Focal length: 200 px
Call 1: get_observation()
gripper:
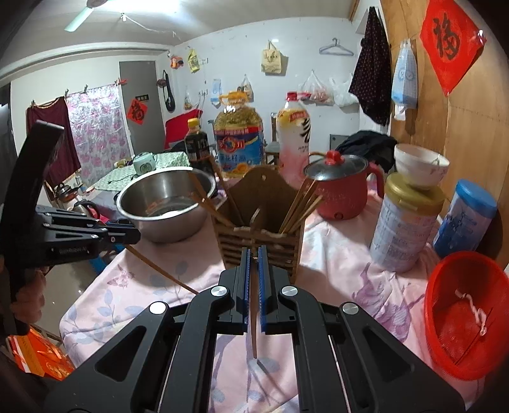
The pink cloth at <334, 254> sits 39 cm from the camera.
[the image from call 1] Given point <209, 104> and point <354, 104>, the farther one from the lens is point <209, 104>.
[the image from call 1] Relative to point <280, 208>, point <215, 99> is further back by 222 cm.
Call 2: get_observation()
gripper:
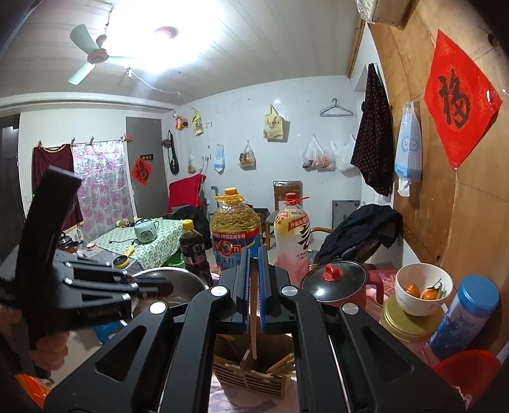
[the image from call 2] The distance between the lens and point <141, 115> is 246 cm.
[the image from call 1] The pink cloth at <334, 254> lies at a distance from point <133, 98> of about 309 cm.
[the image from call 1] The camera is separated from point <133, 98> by 215 cm.
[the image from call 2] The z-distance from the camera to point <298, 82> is 215 cm.
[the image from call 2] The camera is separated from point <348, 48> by 126 cm.
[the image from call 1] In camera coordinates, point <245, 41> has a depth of 195 cm.
